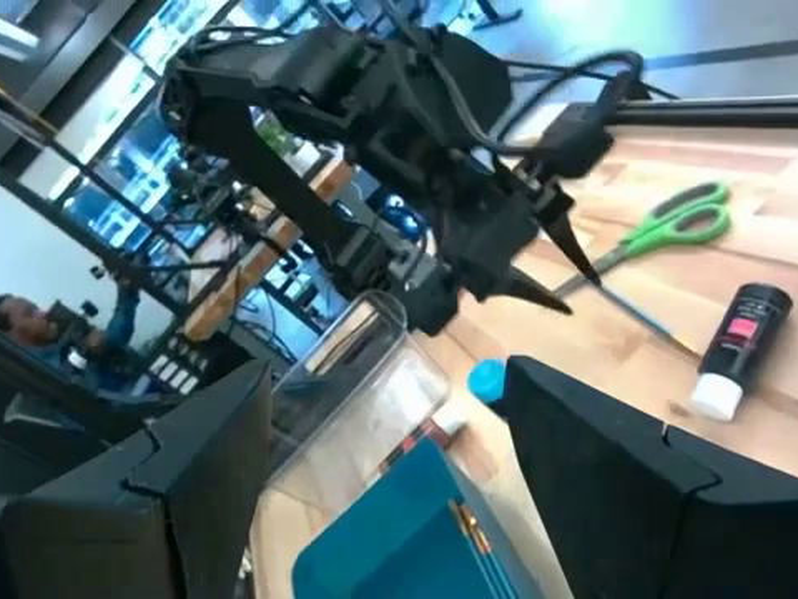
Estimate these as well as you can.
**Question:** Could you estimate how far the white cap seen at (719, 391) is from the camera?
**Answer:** ~36.1 centimeters

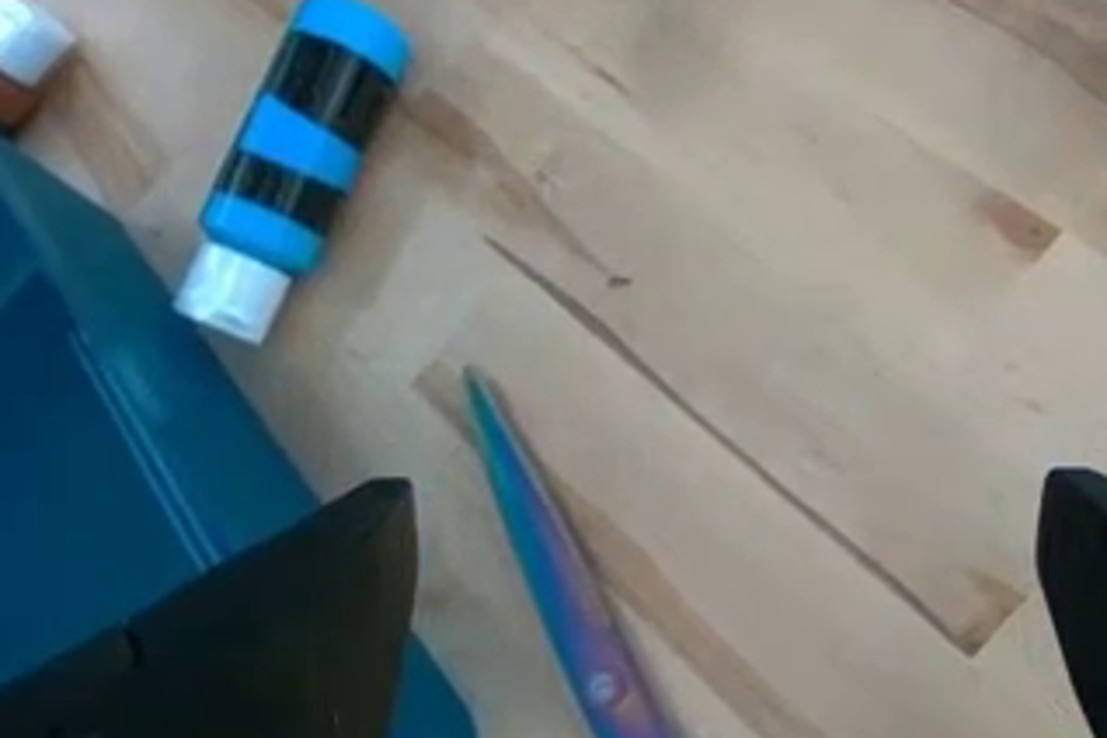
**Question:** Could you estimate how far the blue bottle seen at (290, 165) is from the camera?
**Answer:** ~31.2 centimeters

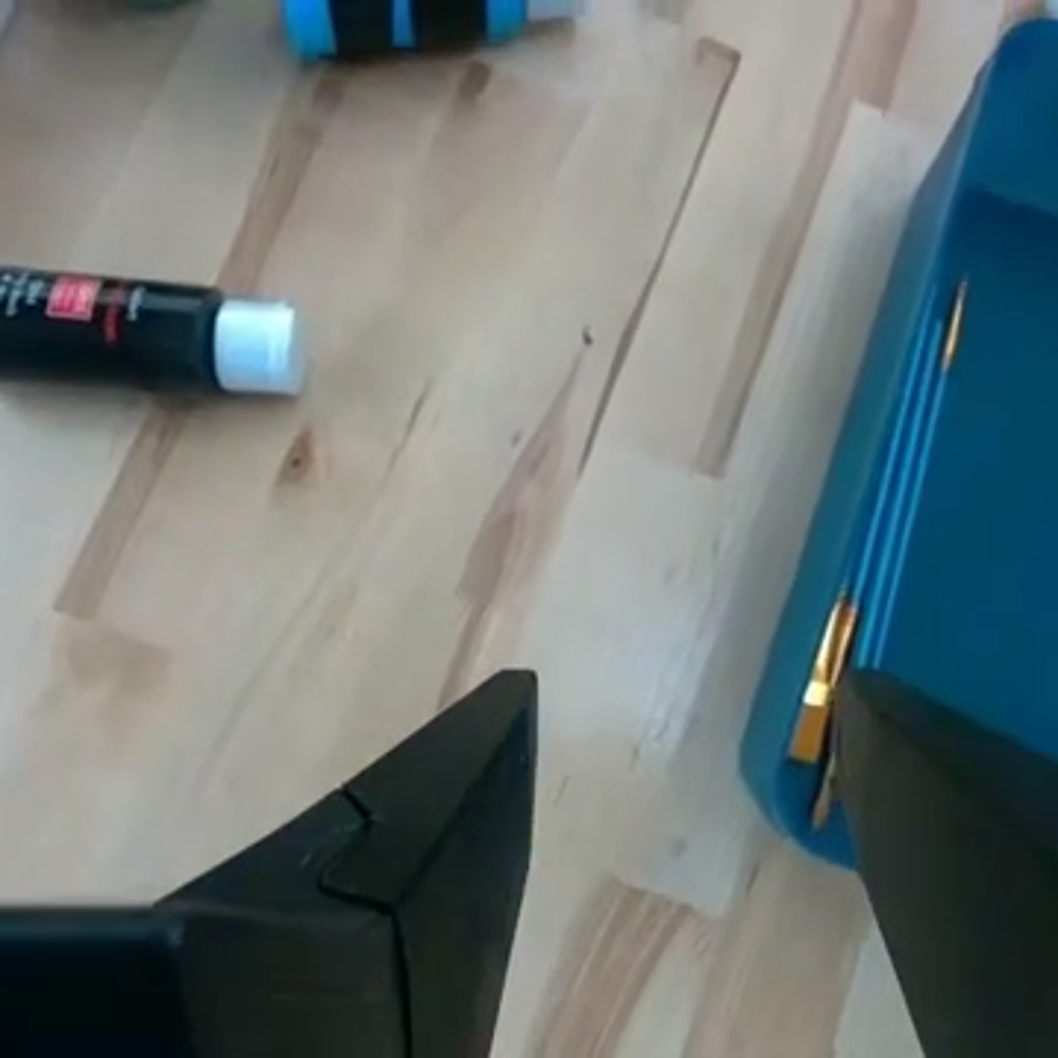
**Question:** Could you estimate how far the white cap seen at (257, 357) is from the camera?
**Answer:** ~27.4 centimeters

